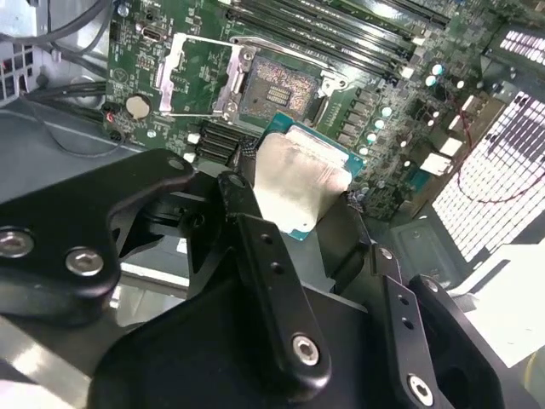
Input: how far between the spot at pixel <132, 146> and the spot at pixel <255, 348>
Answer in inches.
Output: about 11.7 inches
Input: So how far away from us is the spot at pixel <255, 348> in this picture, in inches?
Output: about 2.6 inches
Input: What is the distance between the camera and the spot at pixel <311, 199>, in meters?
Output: about 0.152 meters
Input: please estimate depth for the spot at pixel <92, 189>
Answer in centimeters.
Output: about 7.7 centimeters
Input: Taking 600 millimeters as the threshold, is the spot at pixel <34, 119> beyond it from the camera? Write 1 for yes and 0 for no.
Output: 0
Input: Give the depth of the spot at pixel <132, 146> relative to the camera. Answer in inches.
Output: about 12.6 inches
